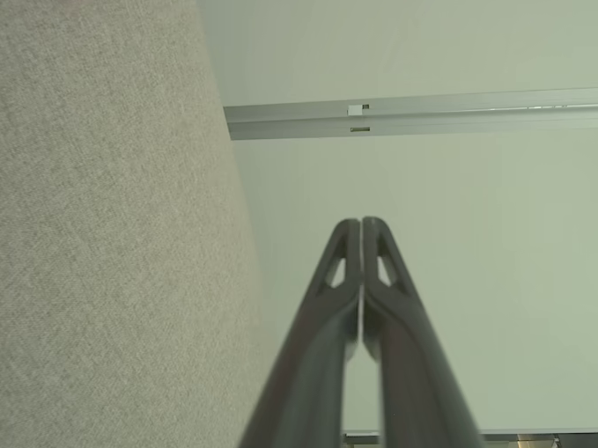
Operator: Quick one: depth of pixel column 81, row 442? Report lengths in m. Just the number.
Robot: 0.220
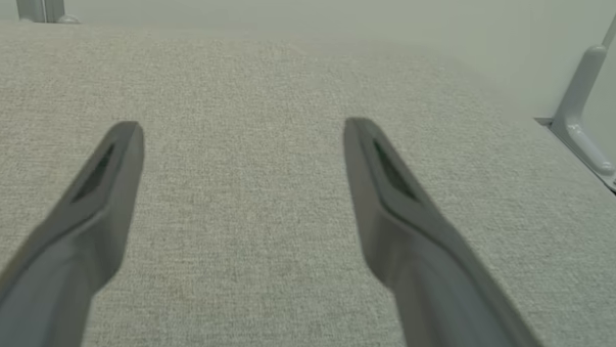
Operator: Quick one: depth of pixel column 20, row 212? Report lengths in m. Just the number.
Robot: 0.250
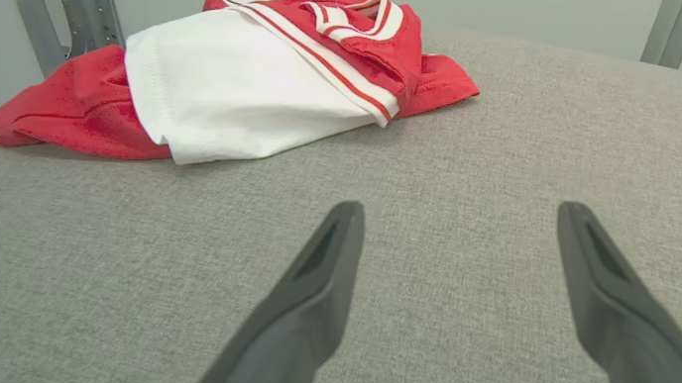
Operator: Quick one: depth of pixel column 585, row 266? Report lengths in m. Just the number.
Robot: 0.079
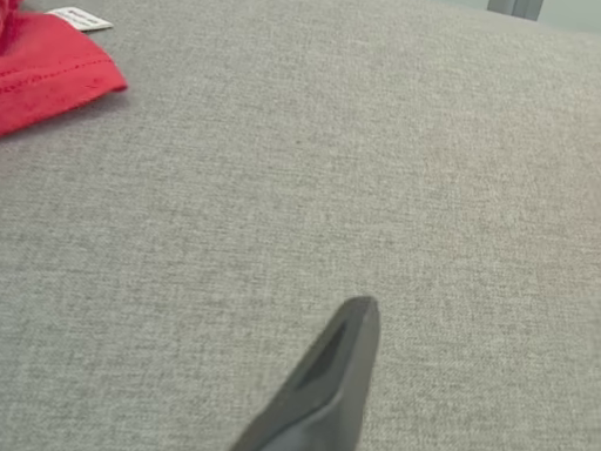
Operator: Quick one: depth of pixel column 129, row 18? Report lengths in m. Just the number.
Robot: 0.318
